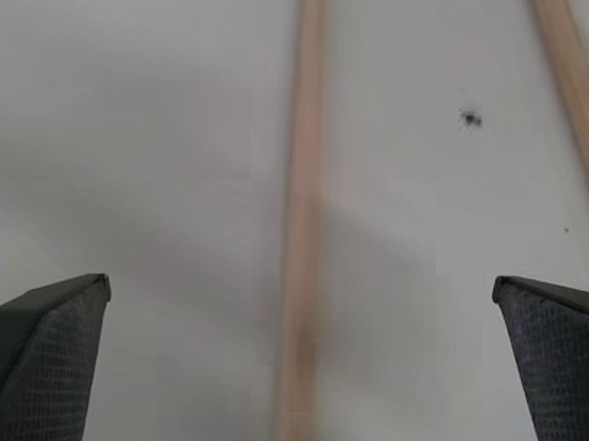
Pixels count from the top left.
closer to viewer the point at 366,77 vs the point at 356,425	point at 356,425
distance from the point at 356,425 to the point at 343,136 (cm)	7
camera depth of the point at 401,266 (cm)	14
